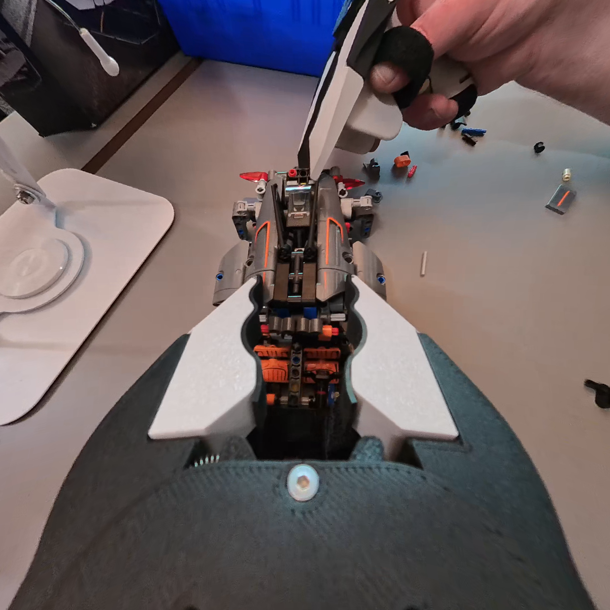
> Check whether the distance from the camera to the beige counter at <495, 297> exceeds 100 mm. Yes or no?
Yes.
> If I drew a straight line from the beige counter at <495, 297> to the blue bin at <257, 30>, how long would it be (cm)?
It comes to 39.8 cm.
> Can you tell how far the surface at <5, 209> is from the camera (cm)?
About 26.5 cm.
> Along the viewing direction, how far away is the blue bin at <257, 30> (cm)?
Maybe 30.6 cm.
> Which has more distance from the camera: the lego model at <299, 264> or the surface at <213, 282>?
I'd go with the surface at <213, 282>.
